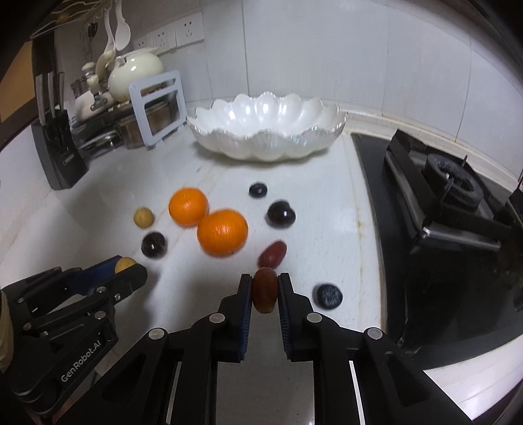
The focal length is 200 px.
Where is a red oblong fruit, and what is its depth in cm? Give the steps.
Pixel: (272, 254)
Endpoints: (265, 249), (280, 263)
Span in the image = √((280 - 265)² + (263 - 249)²) = 21 px
Actual span ≈ 1.8 cm
Depth = focal length · actual span / span in the image = 200 · 1.8 / 21 = 17.1 cm
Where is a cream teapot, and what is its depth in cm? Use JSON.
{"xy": [136, 74], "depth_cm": 29.9}
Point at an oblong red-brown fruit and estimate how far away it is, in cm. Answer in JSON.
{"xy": [265, 289], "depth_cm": 10.8}
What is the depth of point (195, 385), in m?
0.040
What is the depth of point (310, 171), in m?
0.284
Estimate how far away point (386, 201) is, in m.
0.227
